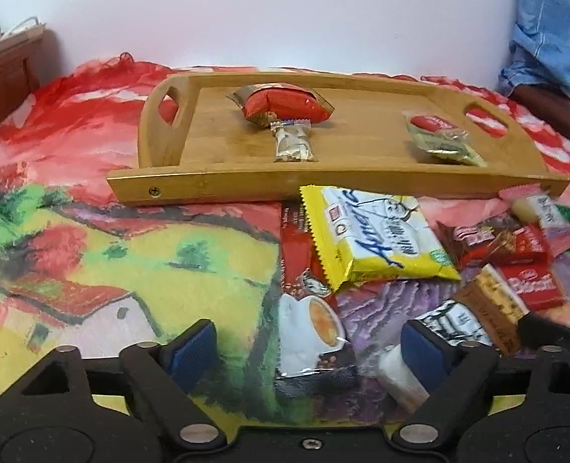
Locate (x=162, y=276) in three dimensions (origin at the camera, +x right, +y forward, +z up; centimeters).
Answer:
(-6.9, 20.2, -2.5)

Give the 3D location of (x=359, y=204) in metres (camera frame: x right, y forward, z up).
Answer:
(0.046, 0.227, 0.017)

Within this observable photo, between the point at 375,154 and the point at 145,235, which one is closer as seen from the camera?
the point at 145,235

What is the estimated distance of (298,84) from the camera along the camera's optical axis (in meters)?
0.443

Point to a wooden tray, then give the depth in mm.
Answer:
(213,179), 234 mm

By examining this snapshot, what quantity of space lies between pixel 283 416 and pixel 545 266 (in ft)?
0.657

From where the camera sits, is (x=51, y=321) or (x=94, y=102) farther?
(x=94, y=102)

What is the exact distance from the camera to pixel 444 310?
17.7 centimetres

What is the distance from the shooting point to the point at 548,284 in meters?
0.201

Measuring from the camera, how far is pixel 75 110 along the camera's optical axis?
42.8 cm

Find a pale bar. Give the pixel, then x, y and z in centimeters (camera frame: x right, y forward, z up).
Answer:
[293,144], at (0.6, 27.0, 6.4)

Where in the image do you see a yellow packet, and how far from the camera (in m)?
(374, 237), 0.208 m

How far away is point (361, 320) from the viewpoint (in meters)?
0.184

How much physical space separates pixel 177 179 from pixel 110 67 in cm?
52.0

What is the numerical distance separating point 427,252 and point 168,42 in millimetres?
627

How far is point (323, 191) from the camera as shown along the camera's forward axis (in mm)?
231

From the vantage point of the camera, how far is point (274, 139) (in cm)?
31.3

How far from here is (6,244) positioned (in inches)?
8.44

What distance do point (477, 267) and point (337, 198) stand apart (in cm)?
10.0

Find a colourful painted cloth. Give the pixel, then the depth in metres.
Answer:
(88, 269), 0.202 metres

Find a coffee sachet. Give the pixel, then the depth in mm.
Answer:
(311, 324), 169 mm

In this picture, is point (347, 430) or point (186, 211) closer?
point (347, 430)

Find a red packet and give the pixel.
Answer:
(281, 104)
